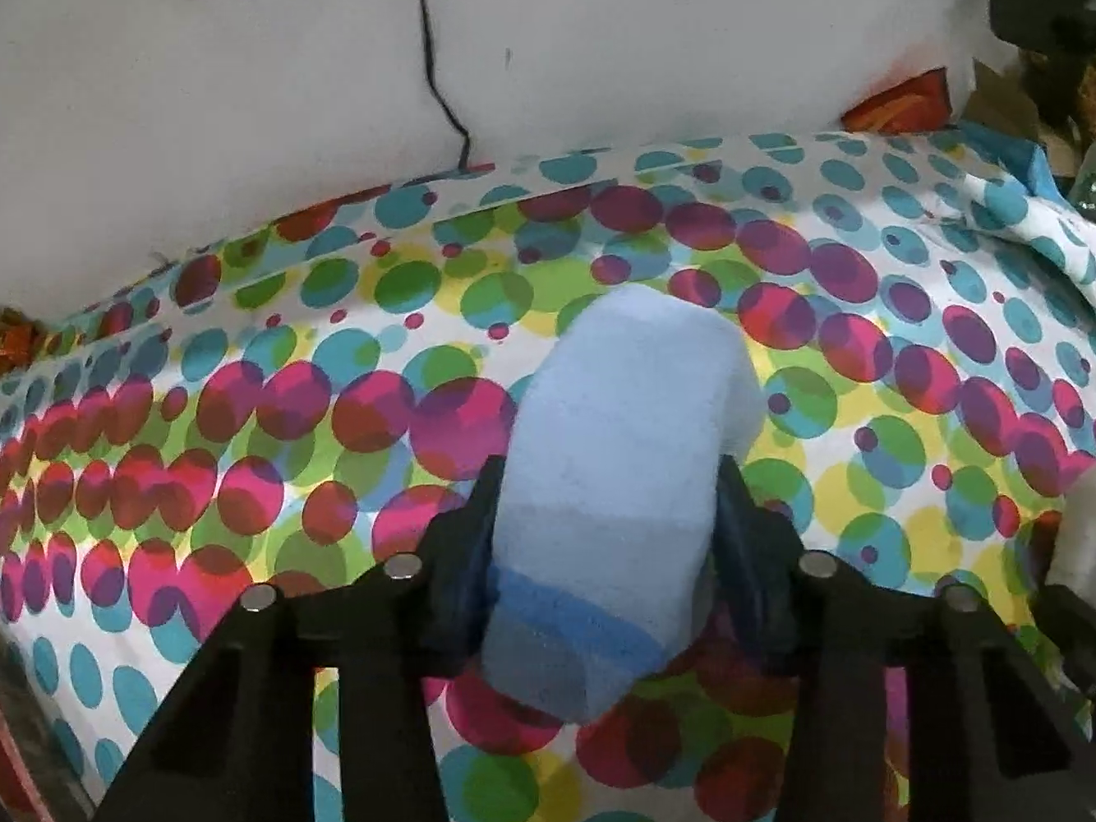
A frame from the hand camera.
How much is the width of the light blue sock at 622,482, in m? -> ~0.040 m
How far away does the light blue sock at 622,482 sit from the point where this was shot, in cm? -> ~8.7 cm
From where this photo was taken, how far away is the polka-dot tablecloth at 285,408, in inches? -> ~5.4 in
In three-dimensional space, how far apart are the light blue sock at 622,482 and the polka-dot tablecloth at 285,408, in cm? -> ~11.7 cm
